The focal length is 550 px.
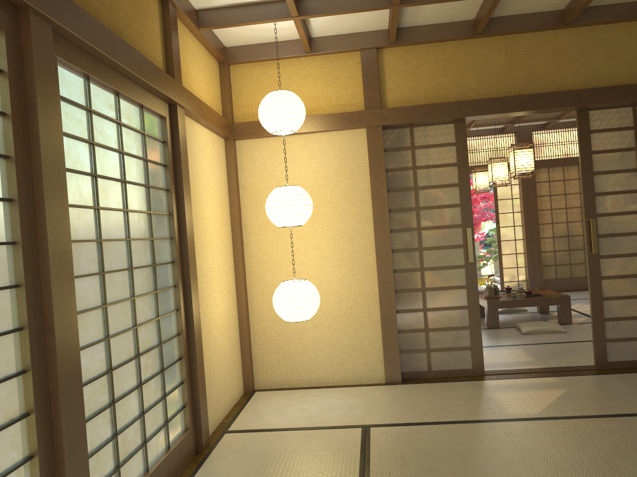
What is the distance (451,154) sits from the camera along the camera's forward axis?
485 cm

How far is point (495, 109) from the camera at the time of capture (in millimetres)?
4618

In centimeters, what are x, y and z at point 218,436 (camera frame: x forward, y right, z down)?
(379, -69, 136)

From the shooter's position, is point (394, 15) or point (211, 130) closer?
point (394, 15)

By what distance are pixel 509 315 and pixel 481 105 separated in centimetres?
398

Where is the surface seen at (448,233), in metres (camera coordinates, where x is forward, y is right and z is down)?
(4.86, 1.14, -0.04)

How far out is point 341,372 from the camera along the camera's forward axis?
484 cm

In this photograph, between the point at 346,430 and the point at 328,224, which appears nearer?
the point at 346,430

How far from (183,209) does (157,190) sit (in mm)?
289

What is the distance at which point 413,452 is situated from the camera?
3.24 meters

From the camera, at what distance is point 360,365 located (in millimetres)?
4825

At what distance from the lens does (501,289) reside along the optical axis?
10009 mm

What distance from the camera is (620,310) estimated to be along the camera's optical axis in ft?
15.5

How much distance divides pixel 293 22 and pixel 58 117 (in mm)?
2380

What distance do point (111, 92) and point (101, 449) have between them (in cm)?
170

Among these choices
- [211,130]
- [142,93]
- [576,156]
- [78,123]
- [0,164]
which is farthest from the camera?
[576,156]

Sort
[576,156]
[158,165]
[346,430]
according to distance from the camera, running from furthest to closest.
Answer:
1. [576,156]
2. [346,430]
3. [158,165]

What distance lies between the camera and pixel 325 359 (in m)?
4.86

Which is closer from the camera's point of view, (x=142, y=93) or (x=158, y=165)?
(x=142, y=93)

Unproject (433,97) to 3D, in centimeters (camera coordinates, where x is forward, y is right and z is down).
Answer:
(474, 99, -121)

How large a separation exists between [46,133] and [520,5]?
3818 millimetres

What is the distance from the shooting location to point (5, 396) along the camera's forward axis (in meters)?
1.82

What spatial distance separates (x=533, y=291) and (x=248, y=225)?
4.45m
